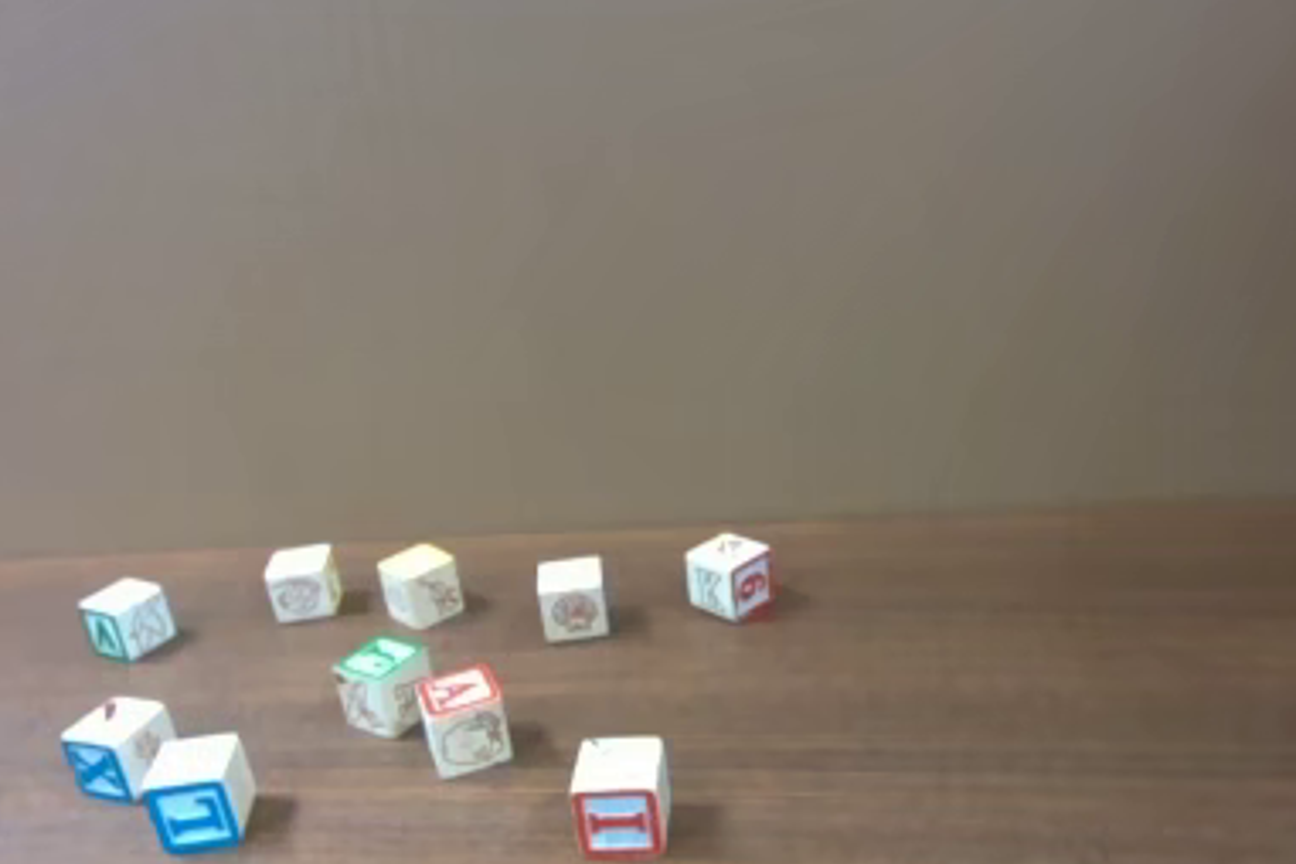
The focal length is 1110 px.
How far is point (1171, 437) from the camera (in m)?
0.58
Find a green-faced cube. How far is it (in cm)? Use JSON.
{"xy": [382, 668], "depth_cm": 46.1}
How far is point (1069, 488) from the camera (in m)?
0.60
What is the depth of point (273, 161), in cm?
57.4
